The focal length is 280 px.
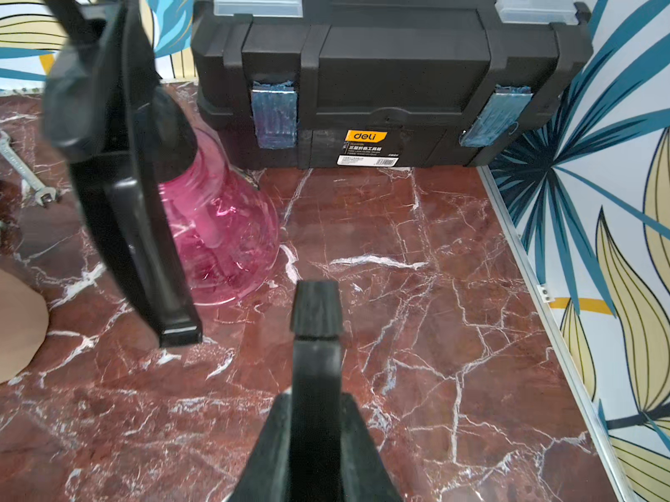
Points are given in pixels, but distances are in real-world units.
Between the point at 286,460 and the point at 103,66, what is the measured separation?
147mm

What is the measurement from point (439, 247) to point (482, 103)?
16.7 cm

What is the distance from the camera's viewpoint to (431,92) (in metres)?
0.308

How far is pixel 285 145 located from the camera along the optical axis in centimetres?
33.4

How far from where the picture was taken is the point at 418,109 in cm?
32.2

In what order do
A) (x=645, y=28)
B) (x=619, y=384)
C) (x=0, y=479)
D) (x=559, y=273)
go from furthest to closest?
(x=559, y=273) > (x=619, y=384) > (x=645, y=28) > (x=0, y=479)

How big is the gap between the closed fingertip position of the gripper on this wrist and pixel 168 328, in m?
0.125

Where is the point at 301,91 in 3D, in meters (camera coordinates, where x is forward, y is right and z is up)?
(0.277, -0.035, 0.149)

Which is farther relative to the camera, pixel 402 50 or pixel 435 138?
pixel 435 138

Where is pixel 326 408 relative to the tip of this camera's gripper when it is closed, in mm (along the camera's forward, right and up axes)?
(-22, 5, 11)

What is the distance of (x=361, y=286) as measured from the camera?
1.203ft

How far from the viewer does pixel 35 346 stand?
0.280m

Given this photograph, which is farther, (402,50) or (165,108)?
(402,50)

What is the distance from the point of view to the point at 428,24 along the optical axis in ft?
0.896

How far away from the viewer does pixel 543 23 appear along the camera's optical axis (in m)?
0.289

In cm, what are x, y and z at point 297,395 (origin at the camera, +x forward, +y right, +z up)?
(7.4, -1.0, -3.5)

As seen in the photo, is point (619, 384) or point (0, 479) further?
point (619, 384)

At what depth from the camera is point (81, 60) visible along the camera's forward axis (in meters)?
0.103

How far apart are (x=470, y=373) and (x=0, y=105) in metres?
0.745

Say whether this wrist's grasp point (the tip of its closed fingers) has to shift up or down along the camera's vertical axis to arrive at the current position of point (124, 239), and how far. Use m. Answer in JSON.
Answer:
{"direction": "up", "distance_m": 0.054}

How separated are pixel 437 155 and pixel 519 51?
0.462 ft

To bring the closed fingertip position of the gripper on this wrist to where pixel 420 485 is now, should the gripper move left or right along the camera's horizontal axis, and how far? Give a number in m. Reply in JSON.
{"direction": "right", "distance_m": 0.094}

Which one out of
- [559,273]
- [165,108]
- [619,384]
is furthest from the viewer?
[559,273]

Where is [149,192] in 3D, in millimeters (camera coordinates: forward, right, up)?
(124, -86, 25)

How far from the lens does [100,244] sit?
4.81 inches

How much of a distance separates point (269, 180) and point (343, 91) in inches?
6.36

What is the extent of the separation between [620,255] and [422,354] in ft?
0.809
